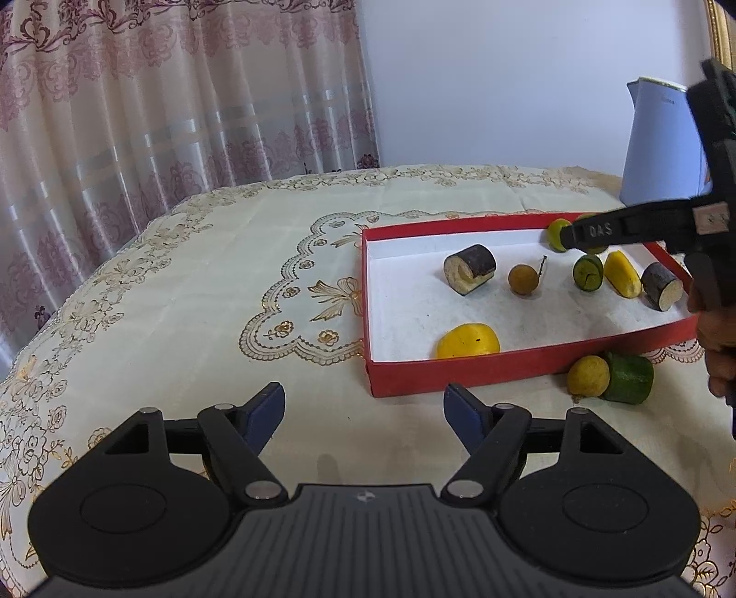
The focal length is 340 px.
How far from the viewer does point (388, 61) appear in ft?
3.533

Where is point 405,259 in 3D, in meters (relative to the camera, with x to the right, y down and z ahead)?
(0.041, -0.048, 0.352)

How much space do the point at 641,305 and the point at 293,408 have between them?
0.321 m

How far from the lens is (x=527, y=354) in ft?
0.638

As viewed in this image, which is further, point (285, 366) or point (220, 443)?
point (285, 366)

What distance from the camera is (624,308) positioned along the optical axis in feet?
0.829

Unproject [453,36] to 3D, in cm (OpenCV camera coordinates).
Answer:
(31.1, -95.3, 91.4)

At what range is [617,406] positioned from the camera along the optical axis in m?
0.183

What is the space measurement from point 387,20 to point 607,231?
130.9 cm

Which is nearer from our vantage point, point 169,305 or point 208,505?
point 208,505

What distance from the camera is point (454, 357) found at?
0.218 meters

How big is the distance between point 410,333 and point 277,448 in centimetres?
13.2

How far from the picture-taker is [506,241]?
0.351 m

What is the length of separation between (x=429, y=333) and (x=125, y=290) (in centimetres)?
41.0

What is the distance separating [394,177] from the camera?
1.931 feet

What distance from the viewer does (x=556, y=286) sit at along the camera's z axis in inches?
11.44

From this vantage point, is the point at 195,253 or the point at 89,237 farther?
the point at 89,237

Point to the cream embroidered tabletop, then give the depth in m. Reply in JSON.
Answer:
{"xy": [193, 295], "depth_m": 0.360}
